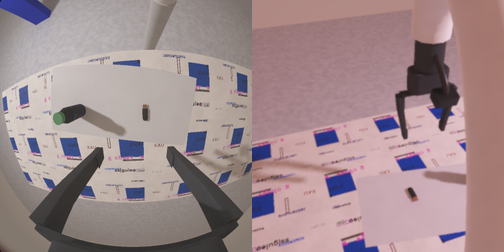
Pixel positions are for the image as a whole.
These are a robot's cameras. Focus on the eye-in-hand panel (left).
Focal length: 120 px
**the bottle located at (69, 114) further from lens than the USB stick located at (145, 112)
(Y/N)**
N

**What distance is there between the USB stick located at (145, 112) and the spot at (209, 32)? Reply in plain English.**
The actual distance between the USB stick located at (145, 112) and the spot at (209, 32) is close to 151.7 cm.

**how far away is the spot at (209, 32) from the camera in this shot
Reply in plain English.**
Along the camera's viewing axis, the spot at (209, 32) is 78.7 cm out.

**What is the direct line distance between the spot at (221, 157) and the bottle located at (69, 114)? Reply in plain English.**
Taking depth into account, the spot at (221, 157) and the bottle located at (69, 114) are 58.5 cm apart.

